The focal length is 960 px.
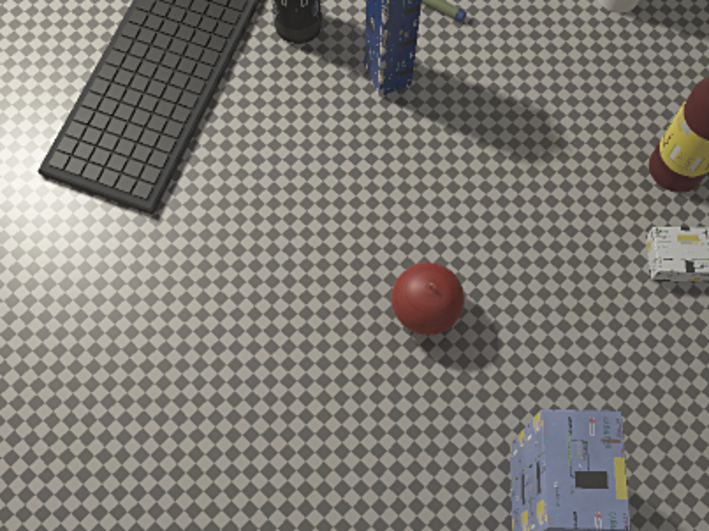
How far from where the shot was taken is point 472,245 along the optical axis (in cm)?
99.5

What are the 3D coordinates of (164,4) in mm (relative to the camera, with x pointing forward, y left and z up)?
(1076, 212, 292)

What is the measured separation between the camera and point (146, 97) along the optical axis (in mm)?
1034

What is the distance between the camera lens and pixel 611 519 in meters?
0.741

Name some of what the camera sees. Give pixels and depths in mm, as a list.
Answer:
- box [569, 479]: 752 mm

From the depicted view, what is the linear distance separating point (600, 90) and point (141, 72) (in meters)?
0.505

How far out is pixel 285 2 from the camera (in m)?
1.004

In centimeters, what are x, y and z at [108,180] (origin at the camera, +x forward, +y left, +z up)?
(99.9, 25.4, 8.8)

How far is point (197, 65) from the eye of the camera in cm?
104.8

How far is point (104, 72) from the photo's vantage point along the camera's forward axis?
3.425 feet

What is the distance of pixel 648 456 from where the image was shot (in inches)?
36.23

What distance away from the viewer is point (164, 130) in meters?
1.020

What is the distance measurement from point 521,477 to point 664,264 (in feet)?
0.887
